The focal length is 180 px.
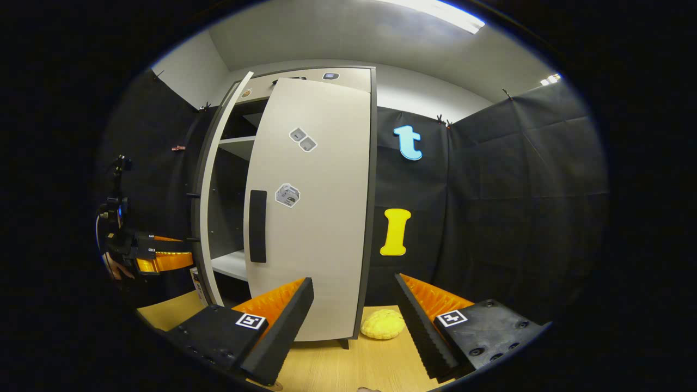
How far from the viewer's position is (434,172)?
1000 millimetres

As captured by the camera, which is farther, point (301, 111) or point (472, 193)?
point (472, 193)

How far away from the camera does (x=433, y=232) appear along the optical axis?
0.986 m

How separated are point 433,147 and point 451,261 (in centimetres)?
85.3

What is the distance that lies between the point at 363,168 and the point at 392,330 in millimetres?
627

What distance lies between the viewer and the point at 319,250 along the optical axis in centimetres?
35.0

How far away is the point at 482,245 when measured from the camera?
0.738 meters

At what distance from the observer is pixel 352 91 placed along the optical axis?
1.238 ft

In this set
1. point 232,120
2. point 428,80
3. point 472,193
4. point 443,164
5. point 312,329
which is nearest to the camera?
point 312,329

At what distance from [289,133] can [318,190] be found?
0.527ft

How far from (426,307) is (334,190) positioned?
0.305 m

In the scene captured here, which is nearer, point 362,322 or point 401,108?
point 362,322

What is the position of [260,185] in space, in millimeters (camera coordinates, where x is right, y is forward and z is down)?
(-188, 330, -35)

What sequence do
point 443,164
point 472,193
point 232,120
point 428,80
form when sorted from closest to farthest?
point 232,120 < point 472,193 < point 443,164 < point 428,80

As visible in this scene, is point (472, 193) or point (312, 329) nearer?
point (312, 329)

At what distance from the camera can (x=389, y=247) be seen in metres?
0.952

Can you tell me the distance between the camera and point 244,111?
0.469 metres

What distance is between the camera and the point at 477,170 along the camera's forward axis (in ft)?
2.707

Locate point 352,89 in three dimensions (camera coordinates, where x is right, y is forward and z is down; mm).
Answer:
(9, 380, -339)

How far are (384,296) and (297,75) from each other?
1.327 metres

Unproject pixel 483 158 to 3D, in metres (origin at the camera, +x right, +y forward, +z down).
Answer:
(0.789, 0.776, -0.281)

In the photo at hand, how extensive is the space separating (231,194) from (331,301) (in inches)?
21.85

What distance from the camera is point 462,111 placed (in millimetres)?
1184
